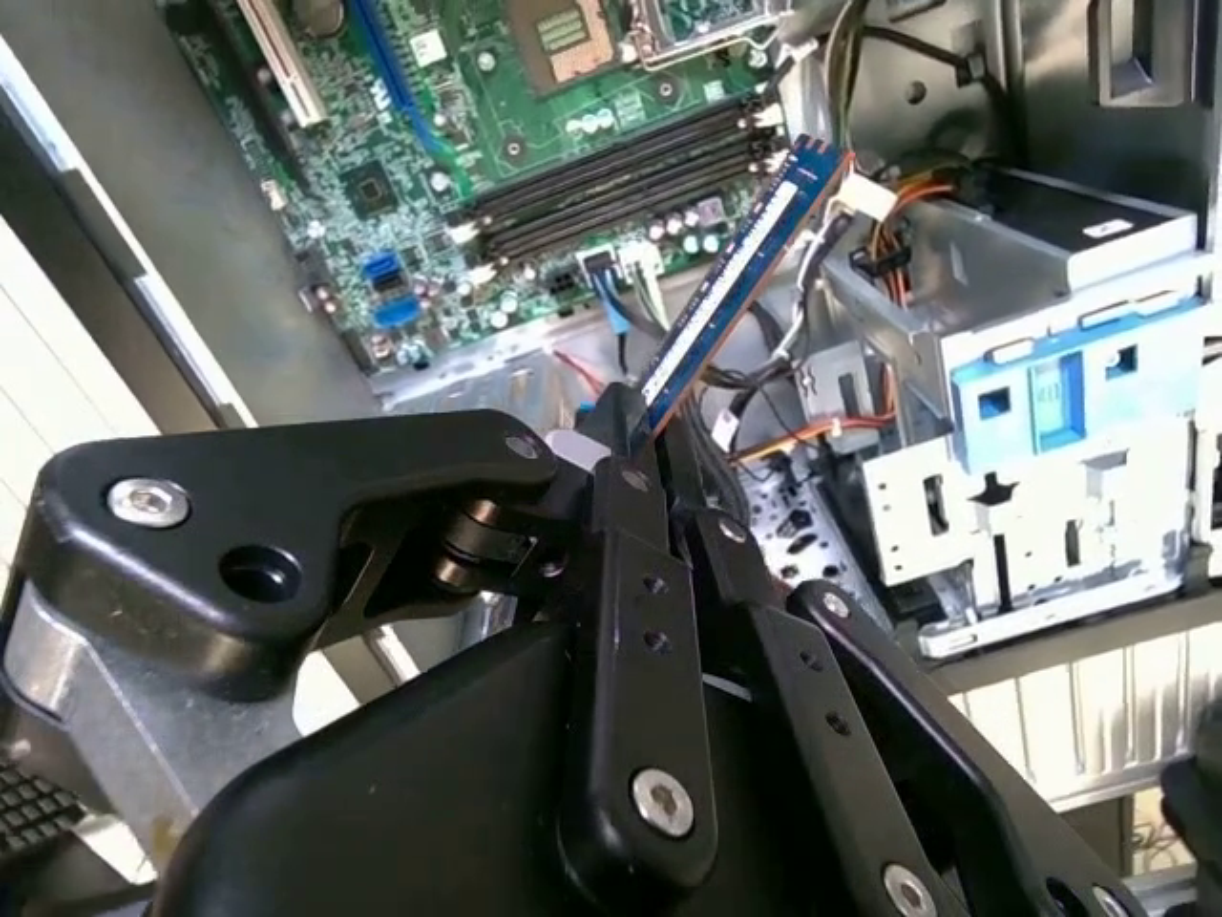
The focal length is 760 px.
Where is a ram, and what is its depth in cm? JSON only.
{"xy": [736, 268], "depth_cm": 13.8}
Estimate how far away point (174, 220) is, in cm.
26.8
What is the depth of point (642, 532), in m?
0.11
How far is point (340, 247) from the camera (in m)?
0.37
